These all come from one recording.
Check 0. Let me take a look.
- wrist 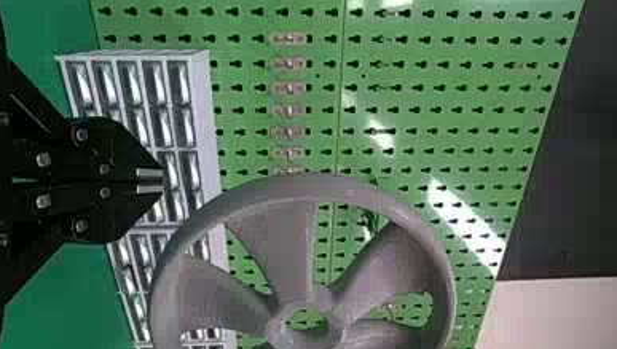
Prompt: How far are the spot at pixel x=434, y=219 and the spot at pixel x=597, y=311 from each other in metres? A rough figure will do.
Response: 0.85 m

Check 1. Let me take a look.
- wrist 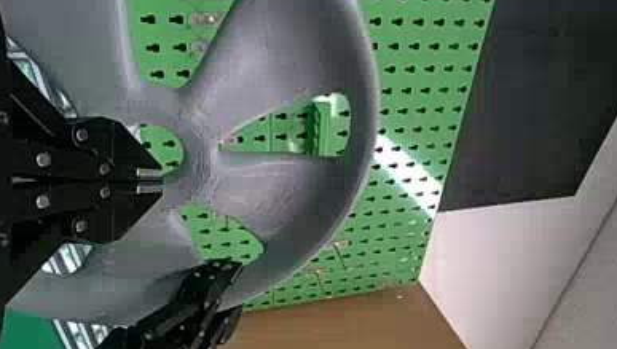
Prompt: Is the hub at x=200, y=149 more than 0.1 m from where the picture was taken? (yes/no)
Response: yes

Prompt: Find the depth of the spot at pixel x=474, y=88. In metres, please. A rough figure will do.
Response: 0.94 m

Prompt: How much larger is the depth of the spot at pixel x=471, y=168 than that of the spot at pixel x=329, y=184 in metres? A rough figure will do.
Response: 0.81 m

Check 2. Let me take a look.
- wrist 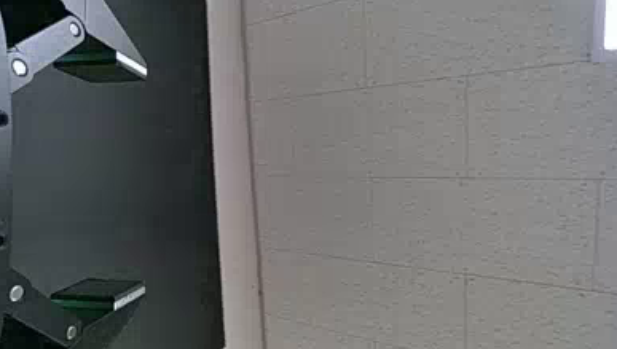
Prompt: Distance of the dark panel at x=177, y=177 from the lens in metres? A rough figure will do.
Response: 1.02 m

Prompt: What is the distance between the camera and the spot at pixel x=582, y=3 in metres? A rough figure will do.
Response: 0.86 m

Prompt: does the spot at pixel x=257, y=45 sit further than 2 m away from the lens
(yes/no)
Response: no

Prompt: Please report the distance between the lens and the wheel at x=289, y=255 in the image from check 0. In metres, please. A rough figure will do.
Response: 0.30 m

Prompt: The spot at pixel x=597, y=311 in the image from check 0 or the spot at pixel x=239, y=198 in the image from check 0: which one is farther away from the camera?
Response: the spot at pixel x=597, y=311 in the image from check 0

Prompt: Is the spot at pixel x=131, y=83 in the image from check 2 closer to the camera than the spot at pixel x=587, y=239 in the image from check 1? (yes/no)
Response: yes

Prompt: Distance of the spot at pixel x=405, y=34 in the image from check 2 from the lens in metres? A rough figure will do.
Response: 1.06 m

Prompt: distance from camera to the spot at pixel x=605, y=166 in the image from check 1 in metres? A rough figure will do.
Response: 1.25 m

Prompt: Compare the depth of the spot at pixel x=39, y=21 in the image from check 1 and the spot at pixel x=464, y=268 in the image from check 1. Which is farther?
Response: the spot at pixel x=464, y=268 in the image from check 1

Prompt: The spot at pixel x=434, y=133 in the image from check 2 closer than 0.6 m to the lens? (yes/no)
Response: no

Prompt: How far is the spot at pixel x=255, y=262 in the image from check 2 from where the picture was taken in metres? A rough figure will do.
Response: 1.42 m

